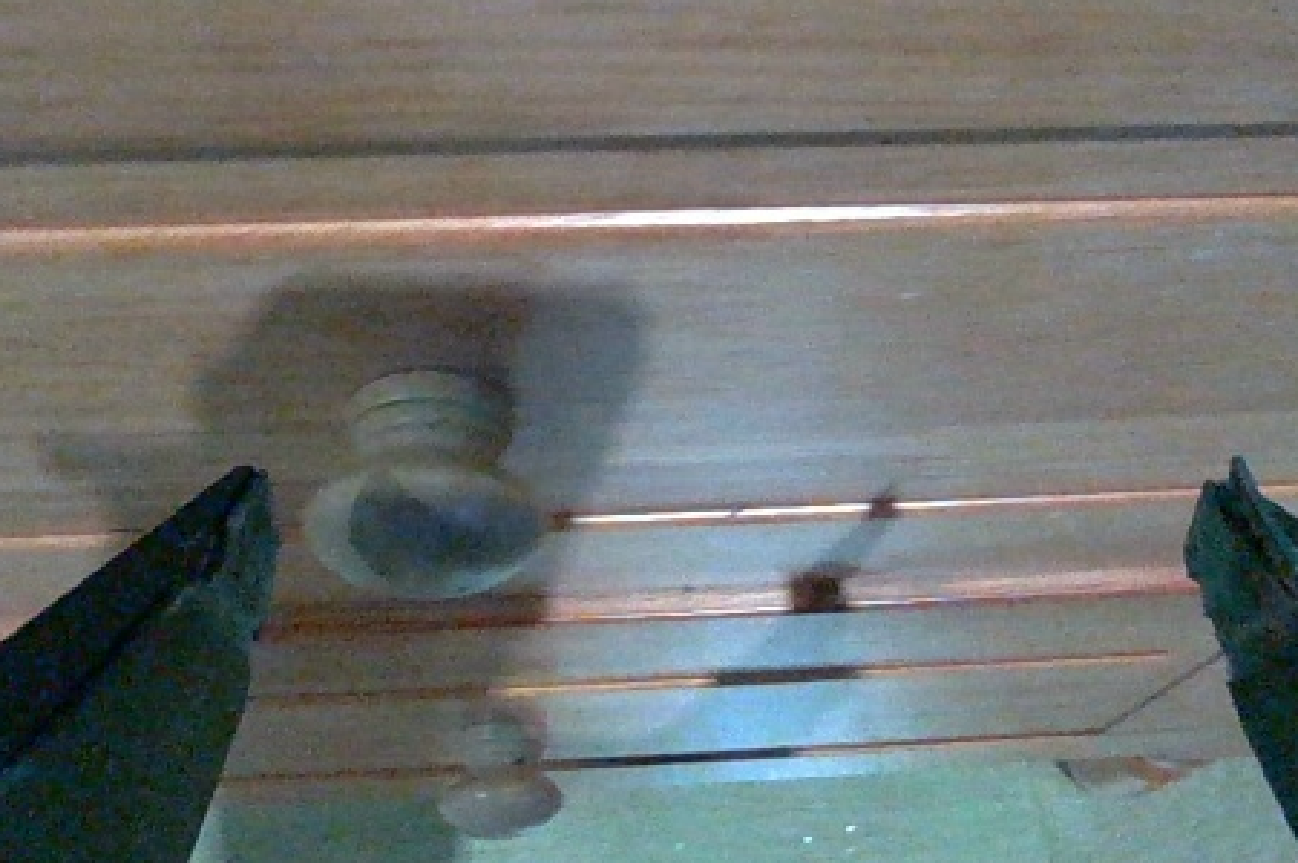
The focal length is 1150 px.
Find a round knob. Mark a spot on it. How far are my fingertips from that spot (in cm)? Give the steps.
Where the fingertips would meet: pixel (727, 520), depth ≈ 10.2 cm
Round knob: pixel (427, 522), depth ≈ 10.7 cm
Ahead = object depth - fingertip depth = 10.7 - 10.2 = 0.5 cm
Right of the fingertips ≈ -2.7 cm
Down from the fingertips ≈ 0.1 cm
Straight-line distance = √(ahead² + right² + down²) = √(0.5² + (-2.7)² + 0.1²) = 2.7 cm
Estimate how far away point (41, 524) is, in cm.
13.3
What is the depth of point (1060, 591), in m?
0.190
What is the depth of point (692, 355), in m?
0.109
